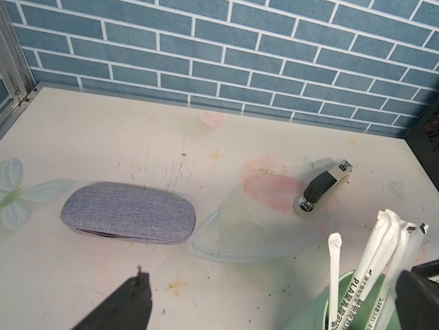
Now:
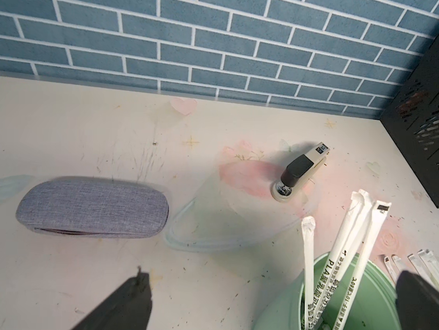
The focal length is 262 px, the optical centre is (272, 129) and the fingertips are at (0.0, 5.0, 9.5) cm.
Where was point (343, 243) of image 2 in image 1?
[368, 262]
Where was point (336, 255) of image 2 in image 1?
[361, 273]
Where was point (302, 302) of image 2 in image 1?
[326, 319]
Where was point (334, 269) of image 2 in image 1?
[358, 288]
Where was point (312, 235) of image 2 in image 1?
[338, 252]
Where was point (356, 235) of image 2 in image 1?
[381, 256]
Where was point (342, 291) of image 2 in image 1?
[366, 311]
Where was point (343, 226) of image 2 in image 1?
[368, 245]
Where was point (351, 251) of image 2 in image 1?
[376, 271]
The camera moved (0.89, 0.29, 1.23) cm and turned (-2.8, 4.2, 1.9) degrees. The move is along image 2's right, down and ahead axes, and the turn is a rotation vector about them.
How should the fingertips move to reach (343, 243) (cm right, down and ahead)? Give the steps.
Same point in image 1: (368, 262)
Lens distortion: small
Corrected for the turn = (368, 262) rotated by (2.8, -4.2, -1.9) degrees = (349, 241)
Disparity in x = 349 - 343 = 6 px, too small to triangulate
Depth by eye ~ 22.7 cm
Right of the camera ~ 6.1 cm
Down from the camera ~ 9.1 cm
From the fingertips = (right, down, depth) - fingertips = (6.1, 9.1, 22.7) - (0.0, 5.0, 9.5) = (6.1, 4.1, 13.2) cm
Between the fingers? no
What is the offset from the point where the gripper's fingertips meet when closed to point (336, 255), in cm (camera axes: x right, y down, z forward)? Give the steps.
Same point in image 1: (361, 273)
Lens distortion: small
Corrected for the turn = (361, 273) rotated by (2.8, -4.2, -1.9) degrees = (342, 251)
Disparity in x = 342 - 336 = 6 px, too small to triangulate
Depth by eye ~ 22.9 cm
Right of the camera ~ 5.7 cm
Down from the camera ~ 10.2 cm
From the fingertips = (right, down, depth) - fingertips = (5.7, 10.2, 22.9) - (0.0, 5.0, 9.5) = (5.7, 5.2, 13.4) cm
Between the fingers? no
